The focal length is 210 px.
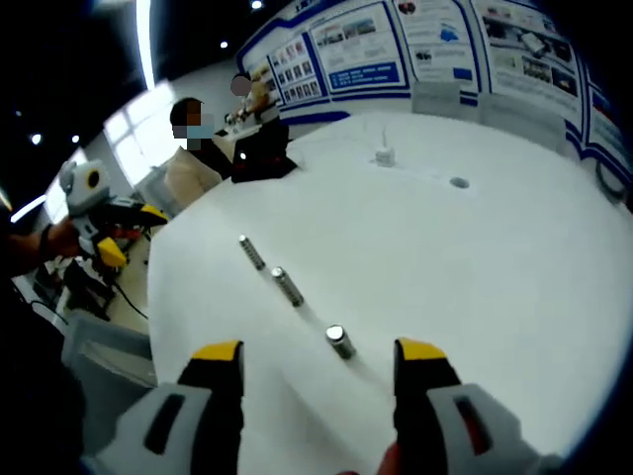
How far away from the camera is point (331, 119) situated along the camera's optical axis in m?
2.616

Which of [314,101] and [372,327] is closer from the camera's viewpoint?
[372,327]

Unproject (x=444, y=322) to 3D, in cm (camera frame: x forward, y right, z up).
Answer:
(16.8, 12.3, -7.5)

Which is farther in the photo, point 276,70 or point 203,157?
point 276,70

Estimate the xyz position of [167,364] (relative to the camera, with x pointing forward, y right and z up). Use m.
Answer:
(0.203, -0.220, -0.172)

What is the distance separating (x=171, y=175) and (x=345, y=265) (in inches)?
29.70

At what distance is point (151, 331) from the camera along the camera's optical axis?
255 mm

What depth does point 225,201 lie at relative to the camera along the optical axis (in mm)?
533

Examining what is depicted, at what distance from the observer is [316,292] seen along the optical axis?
0.239 m

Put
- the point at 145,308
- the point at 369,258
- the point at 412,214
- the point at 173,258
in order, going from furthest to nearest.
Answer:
the point at 145,308, the point at 173,258, the point at 412,214, the point at 369,258

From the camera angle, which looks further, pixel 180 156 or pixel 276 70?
pixel 276 70

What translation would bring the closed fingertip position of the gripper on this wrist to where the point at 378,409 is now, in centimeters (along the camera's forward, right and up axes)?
(0.5, 4.6, -7.7)

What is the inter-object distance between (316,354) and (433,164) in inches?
16.72

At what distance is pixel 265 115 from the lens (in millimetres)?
1936

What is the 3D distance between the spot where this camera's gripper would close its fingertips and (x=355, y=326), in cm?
8.0

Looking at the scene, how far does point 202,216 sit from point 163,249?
14.9 cm

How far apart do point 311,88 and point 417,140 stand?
2752 mm

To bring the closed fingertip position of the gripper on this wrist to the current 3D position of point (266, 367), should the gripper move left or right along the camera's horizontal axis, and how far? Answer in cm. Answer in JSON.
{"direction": "left", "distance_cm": 5.9}

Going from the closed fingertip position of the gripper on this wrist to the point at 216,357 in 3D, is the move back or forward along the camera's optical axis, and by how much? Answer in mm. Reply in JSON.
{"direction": "back", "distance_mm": 44}

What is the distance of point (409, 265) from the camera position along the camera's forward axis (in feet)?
0.749

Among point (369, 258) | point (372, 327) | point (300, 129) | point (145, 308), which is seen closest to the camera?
point (372, 327)

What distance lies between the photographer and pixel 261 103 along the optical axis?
68.67 inches

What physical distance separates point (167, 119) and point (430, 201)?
457.7 cm

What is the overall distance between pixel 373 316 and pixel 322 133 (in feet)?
2.603

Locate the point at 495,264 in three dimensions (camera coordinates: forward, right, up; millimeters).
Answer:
(186, 213, -24)

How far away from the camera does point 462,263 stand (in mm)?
205

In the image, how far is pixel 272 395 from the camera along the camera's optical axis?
0.161 meters
